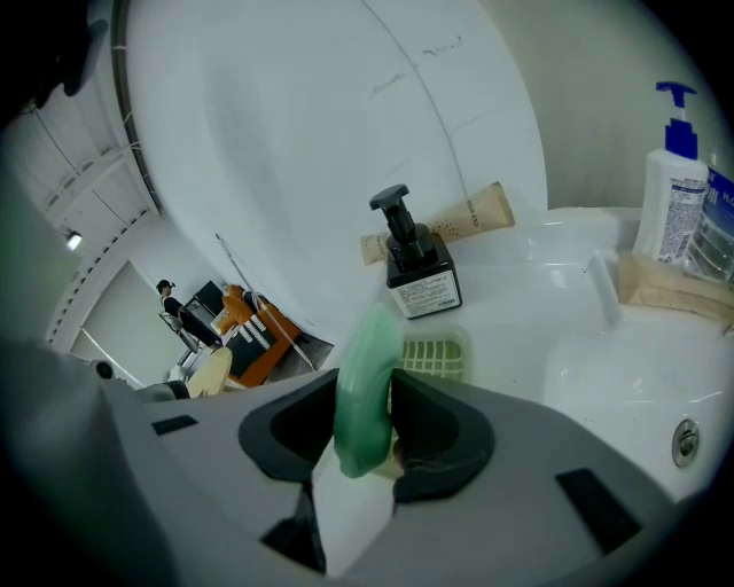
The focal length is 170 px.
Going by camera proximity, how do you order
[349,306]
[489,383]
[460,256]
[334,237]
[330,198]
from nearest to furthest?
[489,383] → [460,256] → [330,198] → [334,237] → [349,306]

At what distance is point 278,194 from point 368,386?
0.41 m

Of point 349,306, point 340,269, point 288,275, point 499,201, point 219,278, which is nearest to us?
point 499,201

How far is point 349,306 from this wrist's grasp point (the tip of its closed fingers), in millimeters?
440

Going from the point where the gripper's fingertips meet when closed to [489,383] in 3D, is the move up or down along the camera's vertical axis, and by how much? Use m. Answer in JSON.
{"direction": "down", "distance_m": 0.019}

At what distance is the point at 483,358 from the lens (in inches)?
4.92

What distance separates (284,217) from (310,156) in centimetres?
18.9

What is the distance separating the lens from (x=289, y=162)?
0.824 feet

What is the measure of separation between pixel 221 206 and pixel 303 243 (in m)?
0.46

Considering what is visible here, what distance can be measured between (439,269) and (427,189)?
114mm

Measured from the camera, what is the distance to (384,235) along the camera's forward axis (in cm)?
23.6

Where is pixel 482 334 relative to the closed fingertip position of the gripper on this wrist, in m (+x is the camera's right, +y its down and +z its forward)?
(0.113, -0.012, 0.035)

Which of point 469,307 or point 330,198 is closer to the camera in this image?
point 469,307

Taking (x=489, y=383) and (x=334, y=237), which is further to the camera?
(x=334, y=237)

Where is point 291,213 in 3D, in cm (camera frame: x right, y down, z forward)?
(-17.1, -17.1, 35.5)

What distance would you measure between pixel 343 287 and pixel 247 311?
1.29 meters

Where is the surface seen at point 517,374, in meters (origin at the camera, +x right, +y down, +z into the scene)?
(0.116, 0.065, 0.102)

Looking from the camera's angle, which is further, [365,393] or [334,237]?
[334,237]

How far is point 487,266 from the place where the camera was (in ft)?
0.58

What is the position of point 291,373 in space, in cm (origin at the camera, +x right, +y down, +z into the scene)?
(-70.7, 77.5, 145.1)

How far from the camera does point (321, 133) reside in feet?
0.63

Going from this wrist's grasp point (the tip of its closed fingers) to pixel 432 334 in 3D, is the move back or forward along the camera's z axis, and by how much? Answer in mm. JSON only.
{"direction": "forward", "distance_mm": 49}

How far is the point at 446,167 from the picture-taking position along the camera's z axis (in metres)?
0.16

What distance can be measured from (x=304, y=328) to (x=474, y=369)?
1.33m

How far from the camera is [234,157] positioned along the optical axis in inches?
11.62

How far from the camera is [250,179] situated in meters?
0.33

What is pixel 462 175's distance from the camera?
0.527 ft
